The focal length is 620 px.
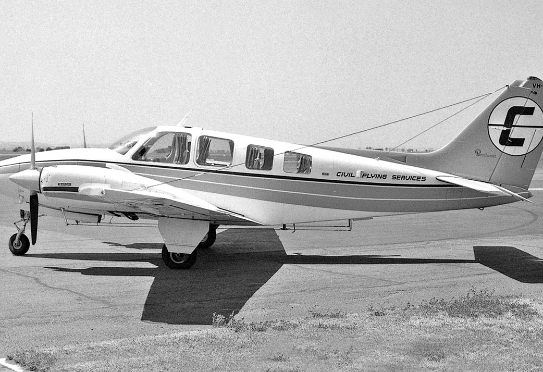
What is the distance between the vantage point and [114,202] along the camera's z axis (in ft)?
38.9

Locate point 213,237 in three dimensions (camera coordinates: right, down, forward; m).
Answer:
(-1.48, 1.32, 15.81)

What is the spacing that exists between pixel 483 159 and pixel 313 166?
3.97 m

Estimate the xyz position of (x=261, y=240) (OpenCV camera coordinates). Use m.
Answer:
(-0.26, 1.50, 16.92)

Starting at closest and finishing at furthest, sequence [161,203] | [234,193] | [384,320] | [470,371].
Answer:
[470,371]
[384,320]
[161,203]
[234,193]

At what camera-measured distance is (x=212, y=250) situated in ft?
50.4

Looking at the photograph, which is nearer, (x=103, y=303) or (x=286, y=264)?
(x=103, y=303)

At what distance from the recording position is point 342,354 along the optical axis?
748 centimetres

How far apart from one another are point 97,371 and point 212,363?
126 centimetres

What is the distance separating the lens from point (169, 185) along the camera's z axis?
13.6m

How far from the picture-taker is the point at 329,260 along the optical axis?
569 inches

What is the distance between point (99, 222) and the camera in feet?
45.7

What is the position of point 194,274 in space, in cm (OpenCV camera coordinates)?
(-156, 180, 1260)

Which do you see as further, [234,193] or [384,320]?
[234,193]

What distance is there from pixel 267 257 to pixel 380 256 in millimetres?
2729

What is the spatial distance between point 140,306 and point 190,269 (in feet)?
10.3

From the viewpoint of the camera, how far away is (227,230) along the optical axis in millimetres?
18832

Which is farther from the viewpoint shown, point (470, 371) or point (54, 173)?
point (54, 173)

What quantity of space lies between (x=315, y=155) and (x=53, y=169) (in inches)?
222

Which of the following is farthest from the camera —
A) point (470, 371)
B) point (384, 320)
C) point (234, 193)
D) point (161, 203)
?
point (234, 193)

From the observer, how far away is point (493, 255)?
15024mm

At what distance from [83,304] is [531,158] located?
10.2 m

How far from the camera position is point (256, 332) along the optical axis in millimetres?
8420
